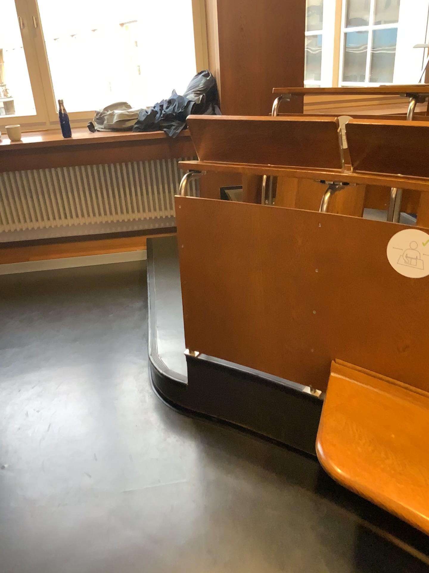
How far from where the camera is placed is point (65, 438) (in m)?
2.03

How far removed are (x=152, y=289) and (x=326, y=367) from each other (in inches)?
59.6

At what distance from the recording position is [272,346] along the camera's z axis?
172 centimetres

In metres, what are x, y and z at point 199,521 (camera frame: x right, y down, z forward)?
(-0.05, 0.83, 1.63)

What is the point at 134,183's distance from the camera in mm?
3887

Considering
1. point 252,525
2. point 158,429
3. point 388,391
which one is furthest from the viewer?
point 158,429

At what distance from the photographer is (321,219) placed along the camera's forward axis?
55.9 inches

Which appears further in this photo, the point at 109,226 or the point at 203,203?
the point at 109,226

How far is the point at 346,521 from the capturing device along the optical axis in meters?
1.60

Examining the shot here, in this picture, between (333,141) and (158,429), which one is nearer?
(333,141)

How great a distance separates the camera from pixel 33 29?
3.60 meters

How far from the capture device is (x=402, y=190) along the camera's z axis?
179 cm

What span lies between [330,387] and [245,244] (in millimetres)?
543

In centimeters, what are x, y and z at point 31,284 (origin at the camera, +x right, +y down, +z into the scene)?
(-134, 3, 350)

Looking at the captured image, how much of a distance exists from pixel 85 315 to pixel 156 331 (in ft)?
2.50

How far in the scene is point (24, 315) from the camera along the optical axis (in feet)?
10.1

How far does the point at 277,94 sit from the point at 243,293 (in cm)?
221

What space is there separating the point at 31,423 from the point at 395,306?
164 centimetres

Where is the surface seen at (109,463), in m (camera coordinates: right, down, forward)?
(-0.42, 0.73, 1.90)

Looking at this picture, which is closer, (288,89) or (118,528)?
(118,528)

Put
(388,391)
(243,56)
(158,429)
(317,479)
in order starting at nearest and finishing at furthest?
(388,391)
(317,479)
(158,429)
(243,56)

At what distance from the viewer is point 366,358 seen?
150 cm

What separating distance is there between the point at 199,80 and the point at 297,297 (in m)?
2.45
